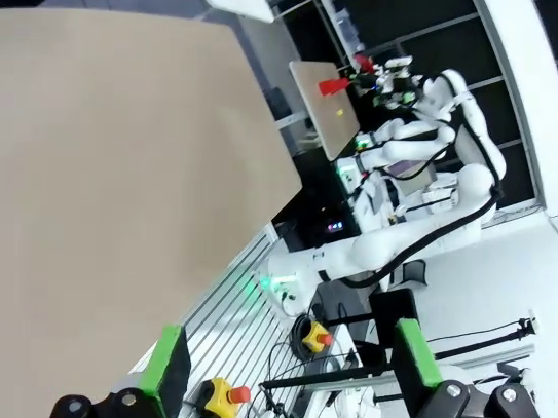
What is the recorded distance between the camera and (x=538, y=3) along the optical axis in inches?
114.04

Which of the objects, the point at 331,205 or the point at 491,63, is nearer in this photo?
the point at 331,205

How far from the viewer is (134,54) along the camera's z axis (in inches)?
26.50

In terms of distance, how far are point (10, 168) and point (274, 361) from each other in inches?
34.44

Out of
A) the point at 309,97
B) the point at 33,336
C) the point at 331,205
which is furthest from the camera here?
the point at 331,205

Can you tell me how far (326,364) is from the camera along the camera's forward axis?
3.946 ft

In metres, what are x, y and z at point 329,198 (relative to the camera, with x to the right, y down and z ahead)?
(0.318, -0.066, 2.341)

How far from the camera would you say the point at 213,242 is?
2.425 feet

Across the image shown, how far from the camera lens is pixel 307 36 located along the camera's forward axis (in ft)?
13.60

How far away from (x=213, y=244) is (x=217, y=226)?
0.149 feet

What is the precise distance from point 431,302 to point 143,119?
3.55 m

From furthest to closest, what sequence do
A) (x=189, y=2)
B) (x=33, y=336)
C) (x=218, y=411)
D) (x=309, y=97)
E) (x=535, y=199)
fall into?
(x=535, y=199) → (x=189, y=2) → (x=309, y=97) → (x=218, y=411) → (x=33, y=336)

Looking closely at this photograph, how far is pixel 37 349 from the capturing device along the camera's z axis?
1.182ft

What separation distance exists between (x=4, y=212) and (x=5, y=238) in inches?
1.33

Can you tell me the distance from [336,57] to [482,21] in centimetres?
179.5

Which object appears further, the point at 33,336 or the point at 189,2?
the point at 189,2

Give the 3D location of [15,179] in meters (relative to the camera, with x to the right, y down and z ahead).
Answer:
(-0.342, -0.043, 0.400)

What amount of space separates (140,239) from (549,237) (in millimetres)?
4194

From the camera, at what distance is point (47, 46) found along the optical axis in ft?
1.59

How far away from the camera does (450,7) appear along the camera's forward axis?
345.2 cm

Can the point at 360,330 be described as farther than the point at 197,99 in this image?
Yes

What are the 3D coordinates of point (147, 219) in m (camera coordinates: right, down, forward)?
(-0.221, 0.016, 0.600)

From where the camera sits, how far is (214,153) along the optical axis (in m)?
0.84
